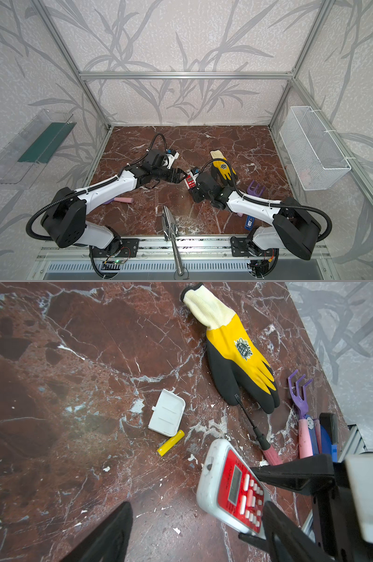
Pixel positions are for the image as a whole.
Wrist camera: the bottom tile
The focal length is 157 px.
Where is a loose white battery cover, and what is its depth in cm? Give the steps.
Pixel: (166, 412)
Opposite edges: (159, 432), (174, 394)
Span in the image = √((174 - 159)² + (432 - 394)²) = 41 px
Real span ≈ 5.6 cm
Depth = focal length · real span / span in the image = 157 · 5.6 / 41 = 21.4 cm
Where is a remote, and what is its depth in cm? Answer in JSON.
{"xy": [231, 488], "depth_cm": 12.6}
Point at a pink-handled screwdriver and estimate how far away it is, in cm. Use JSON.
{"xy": [258, 432], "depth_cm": 28.4}
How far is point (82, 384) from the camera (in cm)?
18.1
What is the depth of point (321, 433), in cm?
35.4
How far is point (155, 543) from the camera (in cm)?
18.8
